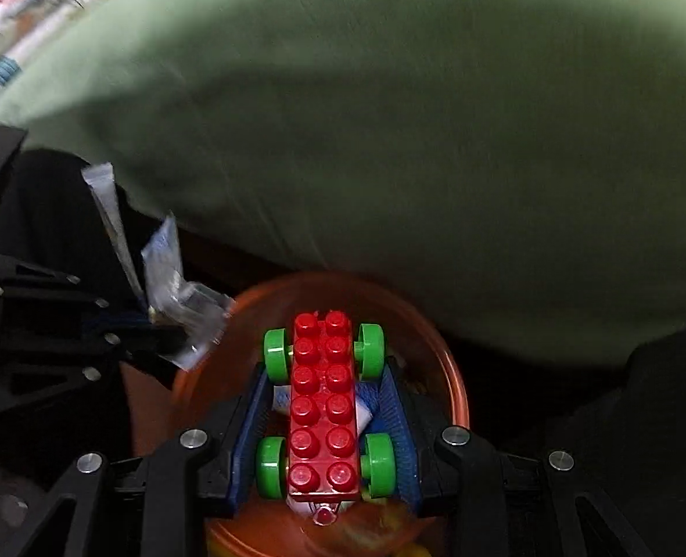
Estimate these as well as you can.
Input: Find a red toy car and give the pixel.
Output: (325, 403)
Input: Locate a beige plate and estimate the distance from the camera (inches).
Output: can't see any beige plate
